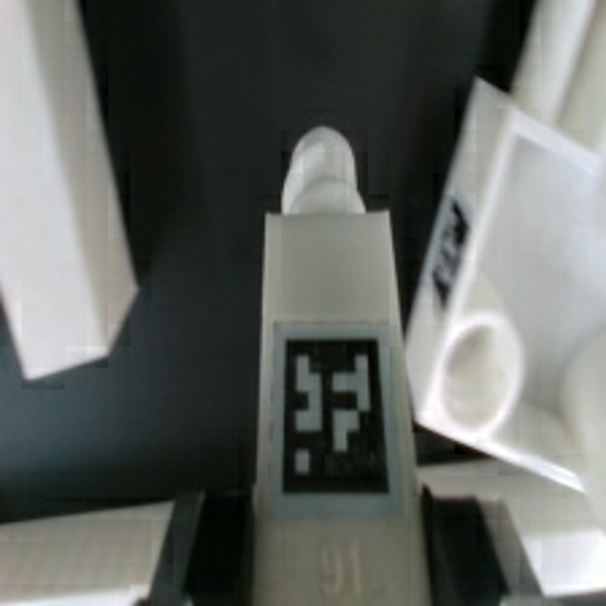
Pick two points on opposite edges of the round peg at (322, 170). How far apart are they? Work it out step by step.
Physical span ≈ 1.6 cm
Opposite edges: (290, 170), (355, 170)
Span in the image = 355 - 290 = 65 px
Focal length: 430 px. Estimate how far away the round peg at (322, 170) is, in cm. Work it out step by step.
Depth = focal length × physical span / span in the image = 430 × 1.6 / 65 = 10.6 cm
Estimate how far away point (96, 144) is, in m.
0.159
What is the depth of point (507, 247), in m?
0.175
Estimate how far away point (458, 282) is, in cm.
14.9
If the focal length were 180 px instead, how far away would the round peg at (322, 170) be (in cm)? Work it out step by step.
Depth = focal length × physical span / span in the image = 180 × 1.6 / 65 = 4.4 cm
